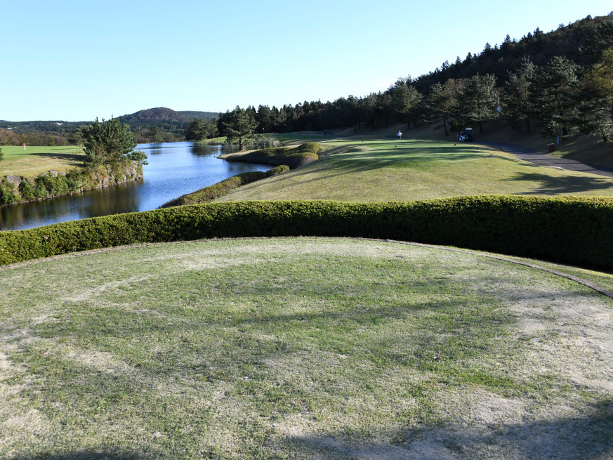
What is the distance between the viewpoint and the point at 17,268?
991 centimetres

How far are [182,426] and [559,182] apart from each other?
75.4 feet

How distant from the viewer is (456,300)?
6.52 metres

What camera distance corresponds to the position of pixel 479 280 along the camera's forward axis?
7482 millimetres

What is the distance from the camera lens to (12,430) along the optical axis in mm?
3881

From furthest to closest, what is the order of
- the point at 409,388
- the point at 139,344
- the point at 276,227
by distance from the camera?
1. the point at 276,227
2. the point at 139,344
3. the point at 409,388

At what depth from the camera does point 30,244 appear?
11.1 m

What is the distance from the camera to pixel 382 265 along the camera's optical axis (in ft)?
28.0

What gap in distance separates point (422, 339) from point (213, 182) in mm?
37459

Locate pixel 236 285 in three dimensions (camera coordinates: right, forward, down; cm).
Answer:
(-122, 759, 97)

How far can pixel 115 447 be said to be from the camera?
3566 mm

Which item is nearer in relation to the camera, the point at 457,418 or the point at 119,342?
the point at 457,418

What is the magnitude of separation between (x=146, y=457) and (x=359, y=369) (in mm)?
2210

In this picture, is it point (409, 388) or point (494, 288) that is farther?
point (494, 288)

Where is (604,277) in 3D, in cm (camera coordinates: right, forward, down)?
(553, 787, 88)

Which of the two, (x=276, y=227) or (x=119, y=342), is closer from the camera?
(x=119, y=342)

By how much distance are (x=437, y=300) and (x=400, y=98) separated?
246ft

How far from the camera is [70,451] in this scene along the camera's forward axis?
139 inches

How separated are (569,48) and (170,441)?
9357cm

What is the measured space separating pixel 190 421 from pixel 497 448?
2590 millimetres

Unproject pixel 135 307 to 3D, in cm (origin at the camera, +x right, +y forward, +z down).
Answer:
(-263, 674, 120)

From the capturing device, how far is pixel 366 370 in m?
4.62

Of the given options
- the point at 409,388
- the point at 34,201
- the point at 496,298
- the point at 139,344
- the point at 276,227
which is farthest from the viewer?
the point at 34,201
